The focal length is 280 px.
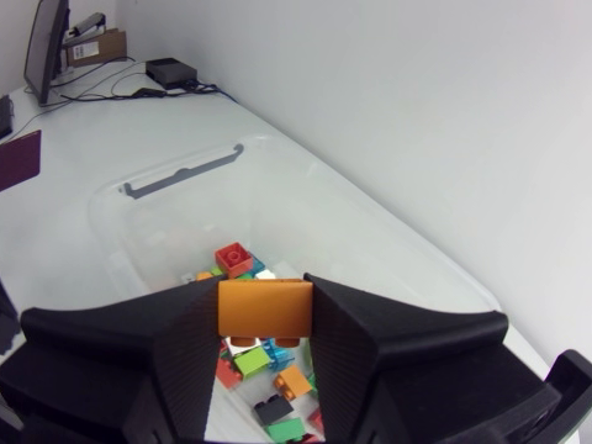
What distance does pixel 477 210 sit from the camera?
1.305 ft

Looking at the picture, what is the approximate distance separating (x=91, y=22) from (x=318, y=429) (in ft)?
4.485

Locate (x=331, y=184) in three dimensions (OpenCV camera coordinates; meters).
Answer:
(0.031, -0.032, 0.240)

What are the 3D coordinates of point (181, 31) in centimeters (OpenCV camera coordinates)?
(-43.4, -75.2, 85.1)

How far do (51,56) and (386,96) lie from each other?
0.833 metres

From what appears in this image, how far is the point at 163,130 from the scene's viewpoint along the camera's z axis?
57.9cm

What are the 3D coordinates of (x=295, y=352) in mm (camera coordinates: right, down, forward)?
(2, 147, 293)

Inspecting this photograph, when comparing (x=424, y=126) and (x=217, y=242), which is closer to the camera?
(x=217, y=242)

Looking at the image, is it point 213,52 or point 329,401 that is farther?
point 213,52

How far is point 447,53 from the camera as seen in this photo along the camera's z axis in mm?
328

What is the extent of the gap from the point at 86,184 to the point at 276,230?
0.378 metres

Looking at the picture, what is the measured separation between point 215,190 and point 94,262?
21.7cm

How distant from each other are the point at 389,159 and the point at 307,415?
0.436m

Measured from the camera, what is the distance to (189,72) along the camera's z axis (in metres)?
0.775

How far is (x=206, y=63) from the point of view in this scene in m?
0.812

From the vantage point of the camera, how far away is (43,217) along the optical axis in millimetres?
325

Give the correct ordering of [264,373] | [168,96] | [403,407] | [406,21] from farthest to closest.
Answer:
[168,96] → [406,21] → [264,373] → [403,407]

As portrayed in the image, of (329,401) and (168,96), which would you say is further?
(168,96)

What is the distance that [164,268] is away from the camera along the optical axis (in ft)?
0.864

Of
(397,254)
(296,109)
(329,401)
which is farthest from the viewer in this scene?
(296,109)

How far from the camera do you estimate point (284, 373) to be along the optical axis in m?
0.244

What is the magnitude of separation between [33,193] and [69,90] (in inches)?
25.66

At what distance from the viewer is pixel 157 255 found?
24.7 centimetres
